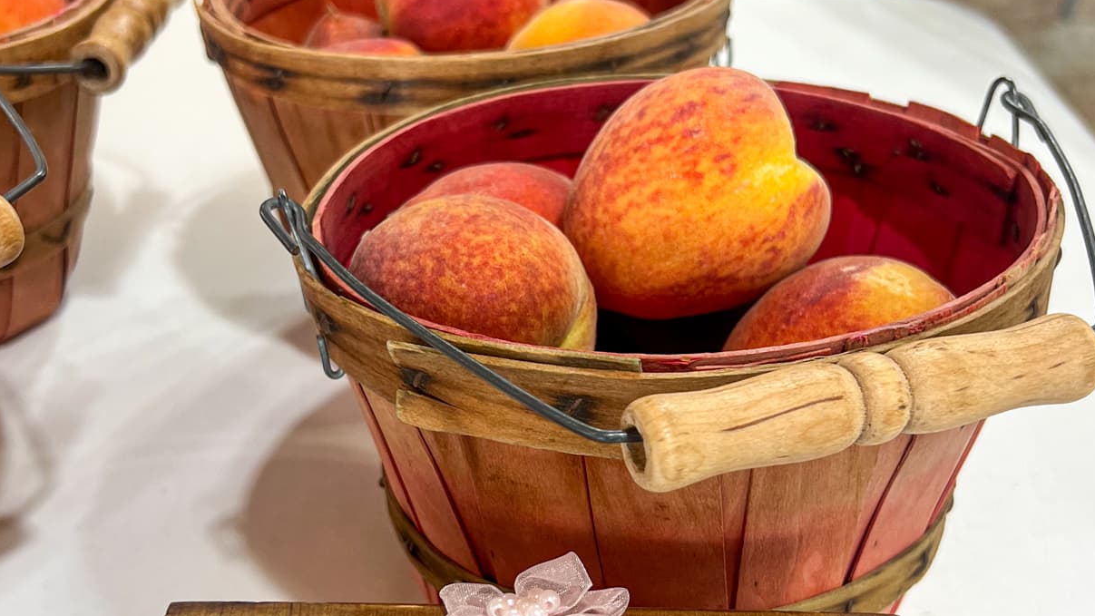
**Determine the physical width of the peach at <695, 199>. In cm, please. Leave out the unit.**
6.3

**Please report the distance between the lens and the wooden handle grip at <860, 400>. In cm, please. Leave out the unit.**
40.1

